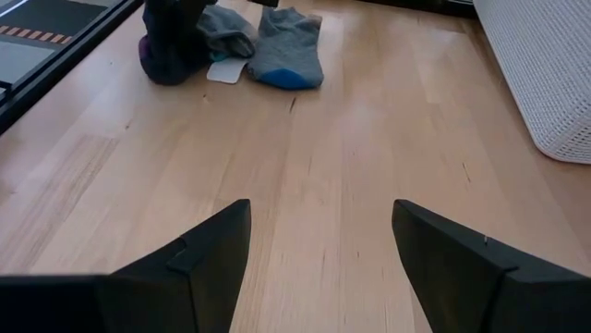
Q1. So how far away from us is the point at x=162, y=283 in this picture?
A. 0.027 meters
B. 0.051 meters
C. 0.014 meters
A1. B

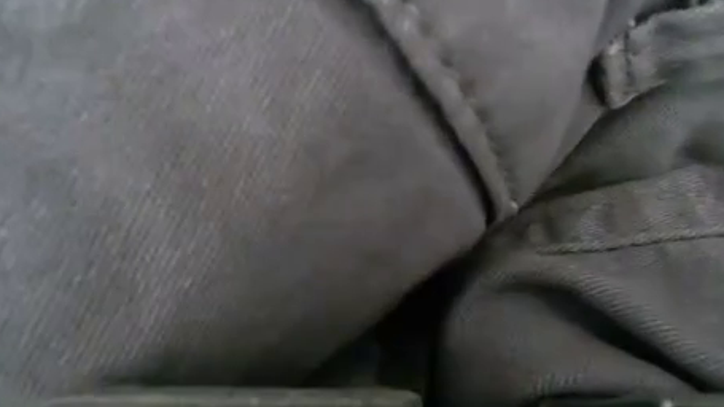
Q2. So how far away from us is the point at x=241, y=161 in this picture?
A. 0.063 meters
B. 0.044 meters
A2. A

